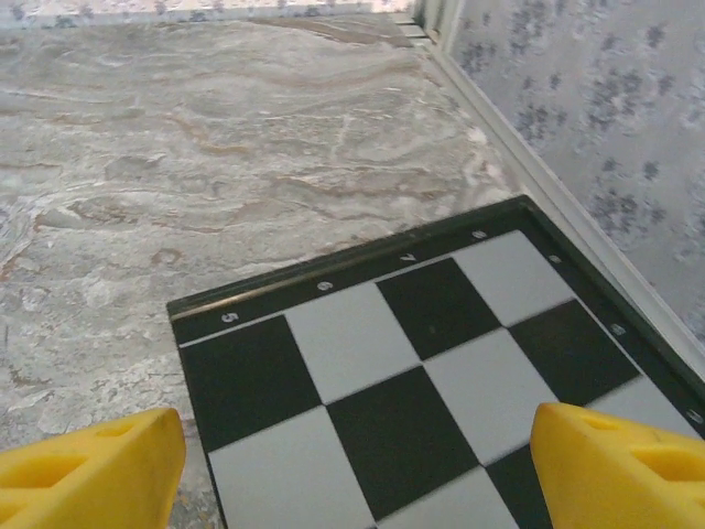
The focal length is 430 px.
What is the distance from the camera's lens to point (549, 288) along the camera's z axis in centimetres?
18.7

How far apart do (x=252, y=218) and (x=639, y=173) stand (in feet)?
0.892

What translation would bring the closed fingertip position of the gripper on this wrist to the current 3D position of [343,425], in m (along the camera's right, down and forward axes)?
(-0.005, 0.018, 0.051)

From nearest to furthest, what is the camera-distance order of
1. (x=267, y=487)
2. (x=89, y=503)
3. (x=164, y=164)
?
(x=89, y=503) → (x=267, y=487) → (x=164, y=164)

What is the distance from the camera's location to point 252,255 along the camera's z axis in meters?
0.234

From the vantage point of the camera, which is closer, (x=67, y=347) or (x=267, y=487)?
(x=267, y=487)

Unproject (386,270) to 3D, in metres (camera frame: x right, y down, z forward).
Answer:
(0.014, 0.002, 0.184)

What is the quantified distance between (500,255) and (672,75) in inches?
7.66

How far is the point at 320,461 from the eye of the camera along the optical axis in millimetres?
136

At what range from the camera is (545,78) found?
14.53 inches

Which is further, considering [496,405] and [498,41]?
[498,41]

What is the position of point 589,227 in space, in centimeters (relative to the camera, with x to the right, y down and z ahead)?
(19.2, -3.1, 34.8)

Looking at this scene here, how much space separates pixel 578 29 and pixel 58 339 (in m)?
0.399

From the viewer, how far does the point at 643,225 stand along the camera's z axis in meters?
0.309

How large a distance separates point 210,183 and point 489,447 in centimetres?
21.1

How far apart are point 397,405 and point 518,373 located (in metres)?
0.049

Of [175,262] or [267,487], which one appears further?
[175,262]

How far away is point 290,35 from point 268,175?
0.187 meters

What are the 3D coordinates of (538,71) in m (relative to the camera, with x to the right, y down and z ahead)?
(0.162, -0.171, 0.375)

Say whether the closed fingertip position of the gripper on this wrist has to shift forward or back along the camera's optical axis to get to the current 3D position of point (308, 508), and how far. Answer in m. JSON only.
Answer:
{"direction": "forward", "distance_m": 0.035}

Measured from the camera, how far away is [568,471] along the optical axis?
0.079m

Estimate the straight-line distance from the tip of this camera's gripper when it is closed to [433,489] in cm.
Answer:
5.9

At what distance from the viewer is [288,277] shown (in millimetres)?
176

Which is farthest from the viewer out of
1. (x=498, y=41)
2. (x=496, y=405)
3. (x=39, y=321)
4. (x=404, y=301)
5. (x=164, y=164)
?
(x=498, y=41)

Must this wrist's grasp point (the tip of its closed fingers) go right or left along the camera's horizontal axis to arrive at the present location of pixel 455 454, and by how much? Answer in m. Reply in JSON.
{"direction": "right", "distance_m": 0.032}

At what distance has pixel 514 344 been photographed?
0.552 ft

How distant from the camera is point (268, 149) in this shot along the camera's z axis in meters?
0.288
